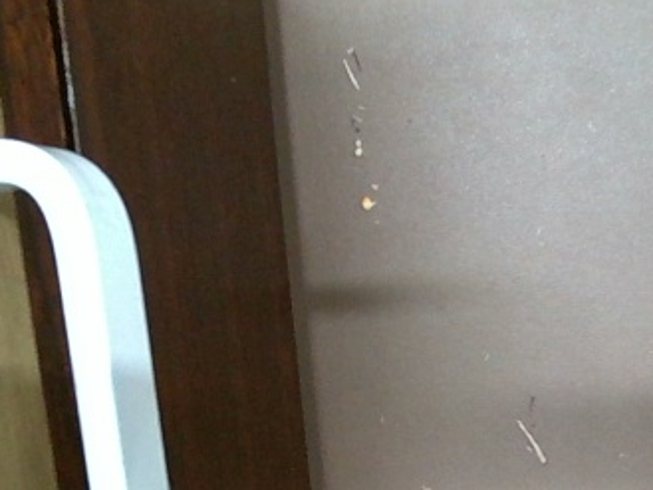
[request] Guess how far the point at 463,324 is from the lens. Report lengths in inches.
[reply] 10.3
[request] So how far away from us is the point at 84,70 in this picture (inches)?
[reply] 7.4
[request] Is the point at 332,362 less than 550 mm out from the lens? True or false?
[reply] true
